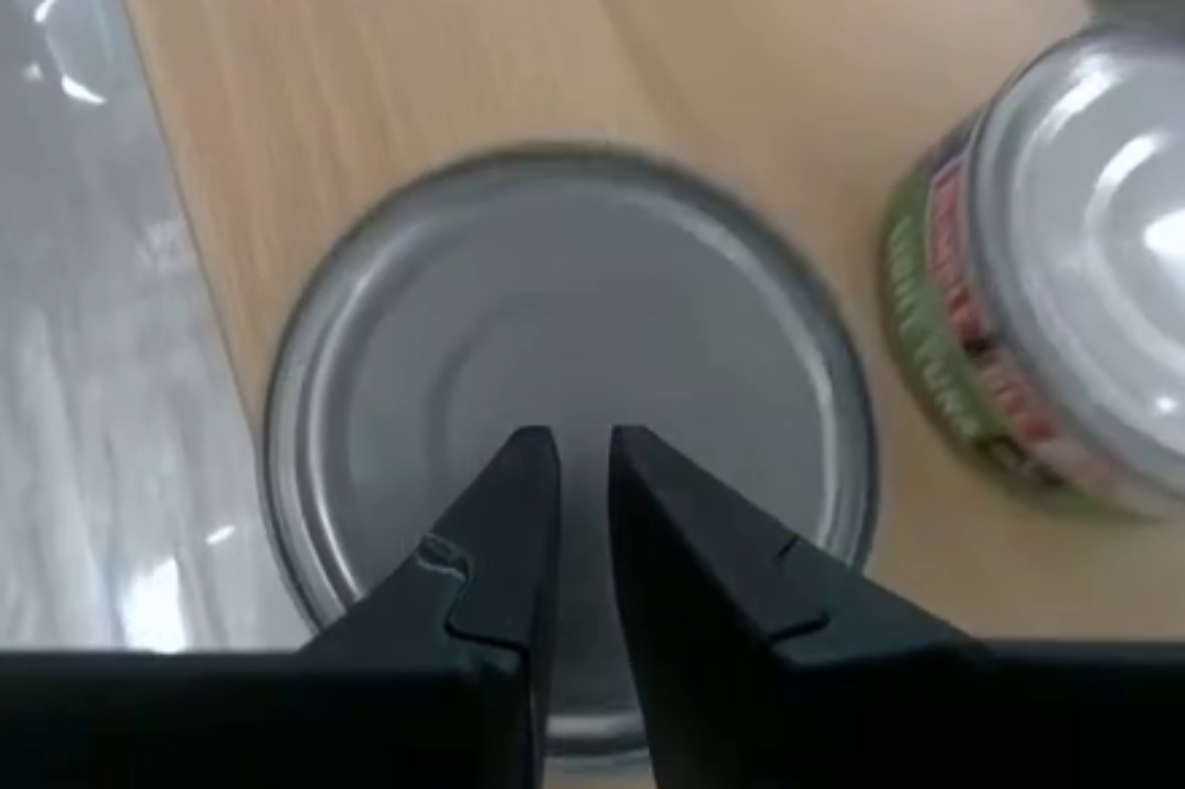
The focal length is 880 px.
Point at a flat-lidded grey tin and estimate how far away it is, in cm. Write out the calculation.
Pixel: (1132, 230)
Edge pixels: (1132, 28), (1132, 507)
Size in pixels = 507 - 28 = 479 px
Real size ≈ 7.7 cm
Depth = focal length * real size / size in pixels = 880 * 7.7 / 479 = 14.1 cm
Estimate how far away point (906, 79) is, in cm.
17.9
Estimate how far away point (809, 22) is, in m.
0.181
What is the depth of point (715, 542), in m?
0.074
